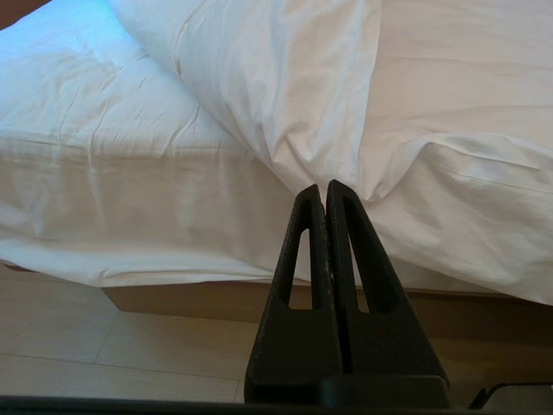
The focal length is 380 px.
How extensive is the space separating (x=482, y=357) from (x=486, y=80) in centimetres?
58.7

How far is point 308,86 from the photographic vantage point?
27.8 cm

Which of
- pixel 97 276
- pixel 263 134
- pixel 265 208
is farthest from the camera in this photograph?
pixel 97 276

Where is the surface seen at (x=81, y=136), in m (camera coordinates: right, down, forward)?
(-0.241, -0.087, 0.475)

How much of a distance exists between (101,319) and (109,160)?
565 mm

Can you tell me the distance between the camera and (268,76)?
0.948ft

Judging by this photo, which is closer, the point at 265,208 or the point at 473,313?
the point at 265,208

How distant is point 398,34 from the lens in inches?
17.34

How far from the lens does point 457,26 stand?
1.432ft

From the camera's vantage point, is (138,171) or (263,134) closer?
(263,134)

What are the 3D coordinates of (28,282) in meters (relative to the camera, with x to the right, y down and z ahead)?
(-0.649, 0.196, 1.004)

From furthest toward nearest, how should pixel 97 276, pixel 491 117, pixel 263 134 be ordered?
pixel 97 276 > pixel 491 117 > pixel 263 134

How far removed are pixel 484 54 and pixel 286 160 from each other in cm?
30.4

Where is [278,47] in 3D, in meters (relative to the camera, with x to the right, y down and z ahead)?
(0.001, -0.124, 0.295)

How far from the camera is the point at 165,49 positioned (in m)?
0.450

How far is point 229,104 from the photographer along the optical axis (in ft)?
1.050

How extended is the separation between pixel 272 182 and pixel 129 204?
0.217 metres

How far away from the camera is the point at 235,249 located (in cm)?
53.6

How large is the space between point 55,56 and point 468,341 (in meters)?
0.912

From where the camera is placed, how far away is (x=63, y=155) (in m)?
0.494

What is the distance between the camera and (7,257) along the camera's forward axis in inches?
25.88

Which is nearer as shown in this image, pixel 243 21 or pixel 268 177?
pixel 243 21

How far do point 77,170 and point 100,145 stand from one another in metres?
0.063
